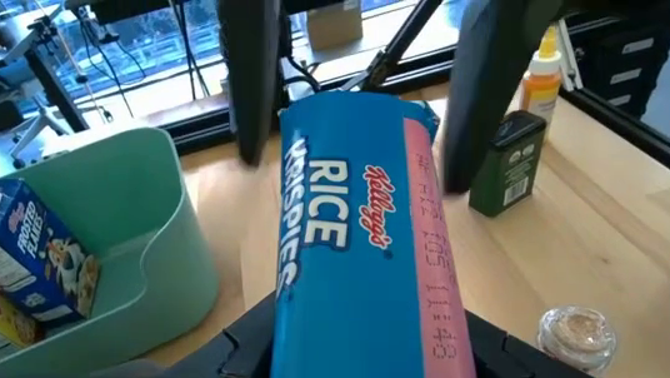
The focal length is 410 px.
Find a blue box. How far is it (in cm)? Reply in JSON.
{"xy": [13, 242], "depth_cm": 31.7}
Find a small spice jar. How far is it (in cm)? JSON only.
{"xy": [576, 338], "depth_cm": 22.9}
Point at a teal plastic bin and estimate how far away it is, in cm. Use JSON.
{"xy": [110, 185], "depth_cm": 40.9}
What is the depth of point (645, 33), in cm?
57.8
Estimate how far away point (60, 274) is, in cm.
36.1
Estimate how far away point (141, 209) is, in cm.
43.2
